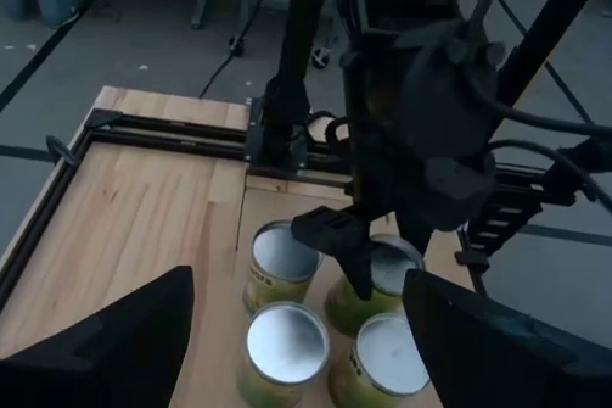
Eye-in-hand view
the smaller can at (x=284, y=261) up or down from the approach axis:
down
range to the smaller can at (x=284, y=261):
37.0cm
